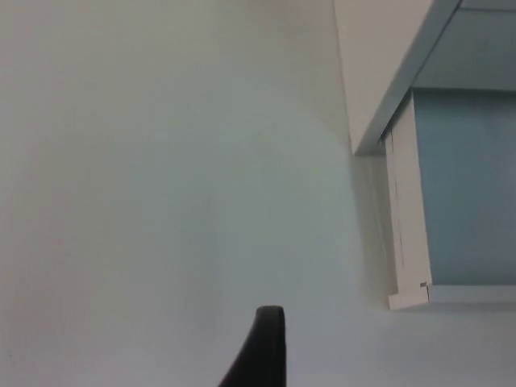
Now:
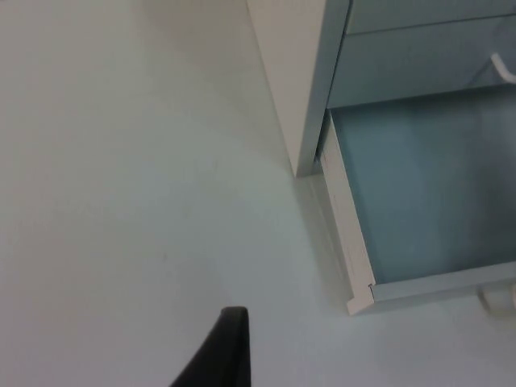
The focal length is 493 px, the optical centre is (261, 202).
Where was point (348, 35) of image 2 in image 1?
[462, 8]
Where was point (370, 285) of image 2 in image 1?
[424, 283]
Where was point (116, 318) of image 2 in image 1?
[151, 269]
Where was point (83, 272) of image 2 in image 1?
[123, 218]
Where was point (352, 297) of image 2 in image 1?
[396, 291]
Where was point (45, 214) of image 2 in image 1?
[91, 150]
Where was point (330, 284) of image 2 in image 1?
[374, 272]
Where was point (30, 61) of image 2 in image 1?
out of view
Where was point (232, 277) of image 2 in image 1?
[274, 249]
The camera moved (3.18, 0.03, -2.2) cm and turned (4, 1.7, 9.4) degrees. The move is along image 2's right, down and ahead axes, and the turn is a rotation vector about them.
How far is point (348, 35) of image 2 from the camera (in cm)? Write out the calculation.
In image 1: (462, 8)
Lens distortion: small
Without the rotation = (462, 8) rotated by (-4, -1.7, -9.4) degrees = (410, 21)
Parallax in x = 410 - 348 = 62 px
Pixels from centre = 410 - 261 = 149 px
Depth = (focal length × move right - pixels from centre × move ahead) / parallax = (493 × 3.18 - 149 × (-2.2)) / 62 = (1567.74 - (-327.8)) / 62 = 1895.54 / 62 = 30.6 cm
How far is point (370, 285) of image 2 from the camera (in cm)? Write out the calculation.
In image 1: (424, 283)
Lens distortion: small
Without the rotation = (424, 283) rotated by (-4, -1.7, -9.4) degrees = (424, 291)
Parallax in x = 424 - 370 = 54 px
Pixels from centre = 424 - 261 = 163 px
Depth = (focal length × move right - pixels from centre × move ahead) / parallax = (493 × 3.18 - 163 × (-2.2)) / 54 = (1567.74 - (-358.6)) / 54 = 1926.34 / 54 = 35.7 cm
